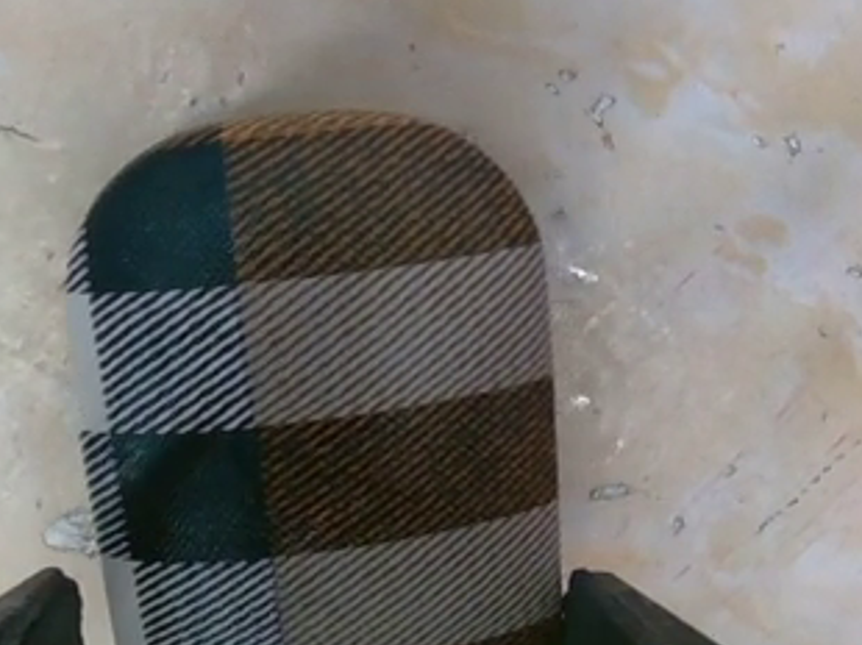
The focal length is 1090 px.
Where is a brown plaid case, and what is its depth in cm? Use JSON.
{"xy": [310, 296], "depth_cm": 12.4}
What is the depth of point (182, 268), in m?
0.123
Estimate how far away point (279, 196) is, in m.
0.122
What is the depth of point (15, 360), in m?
0.162
